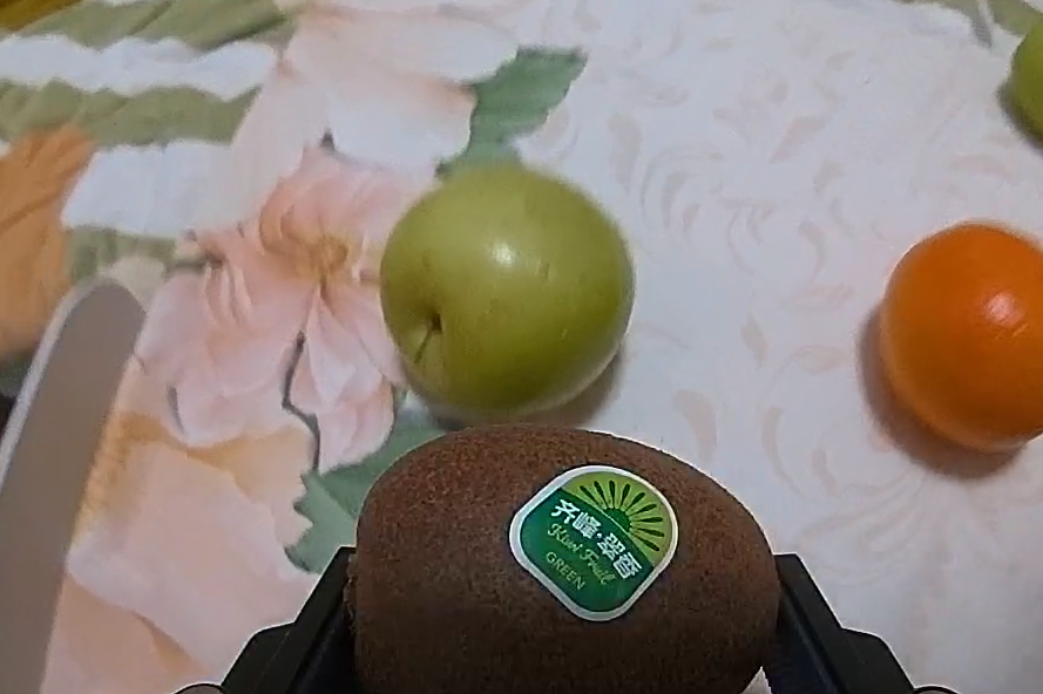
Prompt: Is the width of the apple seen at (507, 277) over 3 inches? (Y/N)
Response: N.

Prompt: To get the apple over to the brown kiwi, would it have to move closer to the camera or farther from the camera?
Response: Closer.

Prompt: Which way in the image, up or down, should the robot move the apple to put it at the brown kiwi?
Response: Down.

